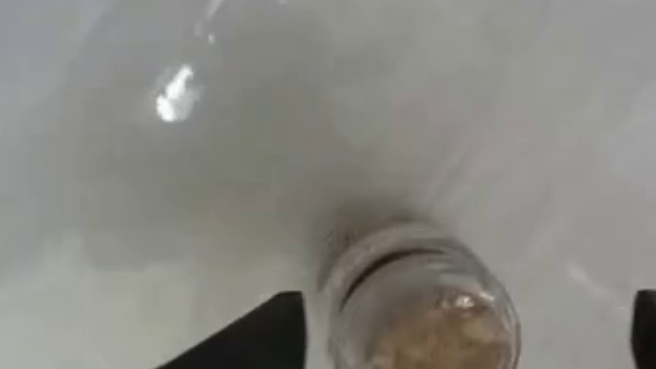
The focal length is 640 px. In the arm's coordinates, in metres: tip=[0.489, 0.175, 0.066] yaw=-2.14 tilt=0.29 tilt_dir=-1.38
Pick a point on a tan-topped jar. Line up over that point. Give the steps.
Tan-topped jar: at (422, 328)
Where the gripper would land: (450, 290)
Error right in the picture ≈ -0.007 m
Error up in the picture ≈ -0.008 m
Picture right, in the arm's axes = (cos(yaw), sin(yaw)) = (cos(-2.14), sin(-2.14)) = (-0.539, -0.842)
Picture up, in the arm's axes = (-sin(yaw), cos(yaw)) = (0.842, -0.539)
Move = error right · picture right + error up · picture up = -0.007 · (-0.539, -0.842) + (-0.008) · (0.842, -0.539) = (-0.003, 0.010) m
New position = tip + move = (0.489, 0.175) + (-0.003, 0.010) = (0.486, 0.185) m
Distance to move = √((-0.003)² + 0.010²) = 0.010 m
Already lined up (within 0.02 m)? 0.010 < 0.02, so yes
